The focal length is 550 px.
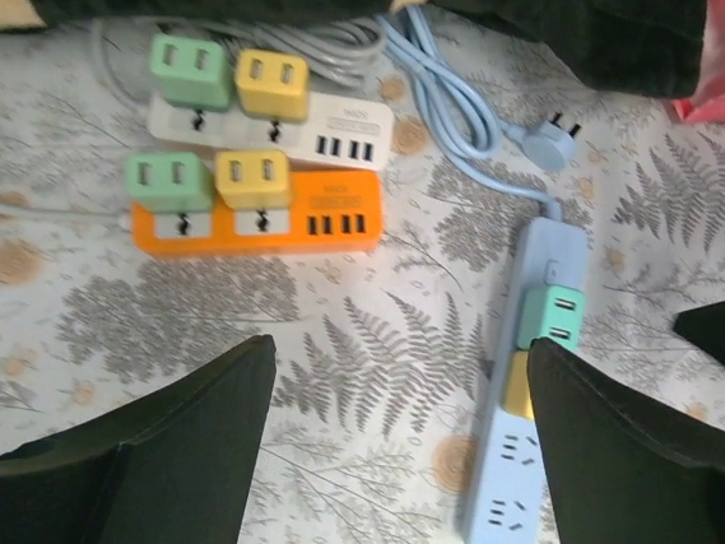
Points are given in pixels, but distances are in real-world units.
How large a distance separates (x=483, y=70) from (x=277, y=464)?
12.75 inches

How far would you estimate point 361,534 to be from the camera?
0.363 m

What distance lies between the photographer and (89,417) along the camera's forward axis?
0.366m

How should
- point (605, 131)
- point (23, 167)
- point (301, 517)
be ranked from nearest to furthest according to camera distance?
point (301, 517) < point (23, 167) < point (605, 131)

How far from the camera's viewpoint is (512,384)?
0.336 meters

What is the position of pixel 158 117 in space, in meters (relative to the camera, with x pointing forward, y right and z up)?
(0.365, -0.130, 0.099)

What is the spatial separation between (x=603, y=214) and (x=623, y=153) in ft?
0.177

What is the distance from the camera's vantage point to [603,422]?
0.295ft

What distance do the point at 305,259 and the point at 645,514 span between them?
327mm

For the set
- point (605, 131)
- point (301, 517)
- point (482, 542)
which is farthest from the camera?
point (605, 131)

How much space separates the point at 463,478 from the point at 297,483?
0.113 meters

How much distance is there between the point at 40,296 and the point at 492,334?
305 millimetres

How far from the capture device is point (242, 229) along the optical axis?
358 mm

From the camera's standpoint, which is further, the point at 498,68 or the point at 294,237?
the point at 498,68

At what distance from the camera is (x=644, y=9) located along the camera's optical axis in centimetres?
30.8

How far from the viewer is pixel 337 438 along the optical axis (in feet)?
1.219

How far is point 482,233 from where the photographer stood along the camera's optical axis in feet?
1.306

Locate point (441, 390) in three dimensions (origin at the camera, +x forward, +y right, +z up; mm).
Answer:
(380, 56, -83)

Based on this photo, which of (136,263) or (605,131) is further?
(605,131)

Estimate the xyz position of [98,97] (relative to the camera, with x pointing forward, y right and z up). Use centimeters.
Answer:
(39.7, -18.2, 12.1)

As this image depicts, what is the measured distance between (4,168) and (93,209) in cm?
6.4

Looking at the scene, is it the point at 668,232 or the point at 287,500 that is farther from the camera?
the point at 668,232

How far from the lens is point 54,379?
1.208ft
